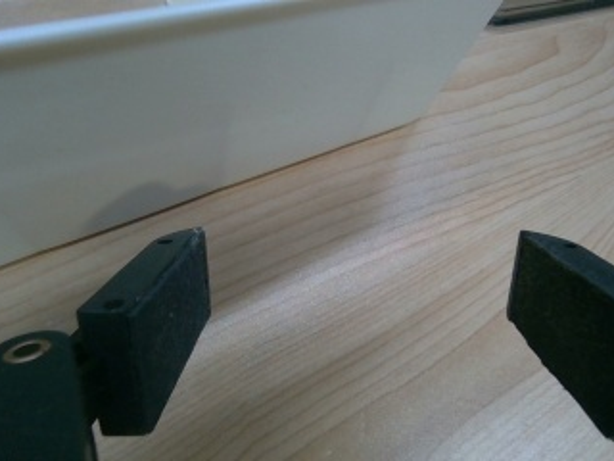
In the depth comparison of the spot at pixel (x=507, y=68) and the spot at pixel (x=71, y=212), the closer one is the spot at pixel (x=71, y=212).
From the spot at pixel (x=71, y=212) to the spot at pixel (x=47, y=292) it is 28 millimetres.
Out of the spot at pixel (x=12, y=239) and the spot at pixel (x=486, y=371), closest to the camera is the spot at pixel (x=12, y=239).
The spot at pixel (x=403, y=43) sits 124 millimetres from the camera.
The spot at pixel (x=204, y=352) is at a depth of 125 millimetres.
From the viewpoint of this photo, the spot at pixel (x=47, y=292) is 124 millimetres away.
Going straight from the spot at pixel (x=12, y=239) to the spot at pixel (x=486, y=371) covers 149 millimetres.
